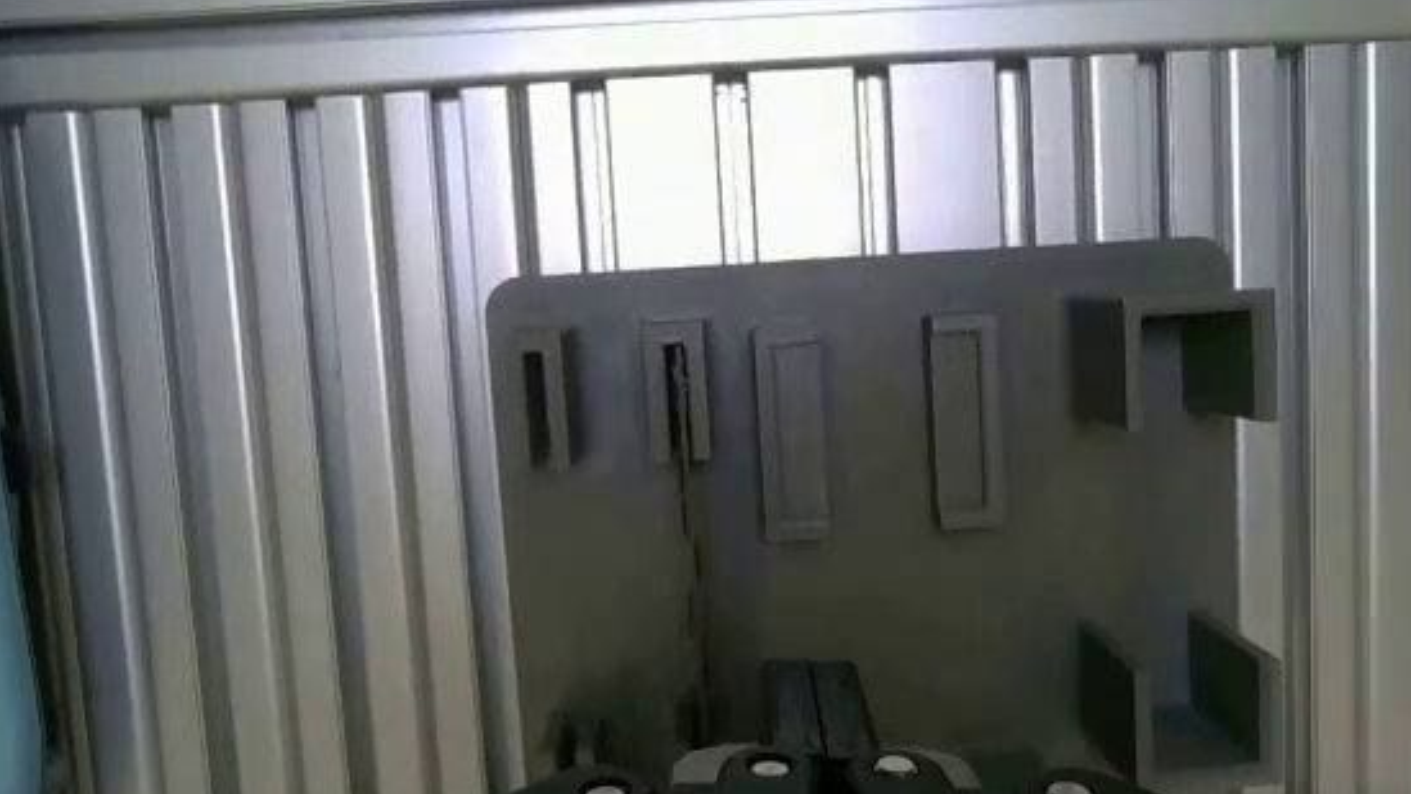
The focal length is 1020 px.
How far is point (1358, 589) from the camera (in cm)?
29.7
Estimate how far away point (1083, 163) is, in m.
0.29
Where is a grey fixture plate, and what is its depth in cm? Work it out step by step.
Pixel: (959, 492)
Endpoints: (507, 530), (1234, 510)
Span in the image = sqrt((1234 - 507)**2 + (530 - 510)**2) = 727 px
Physical span ~ 20.7 cm
Depth = focal length * physical span / span in the image = 1020 * 20.7 / 727 = 29.0 cm
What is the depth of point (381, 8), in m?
0.28
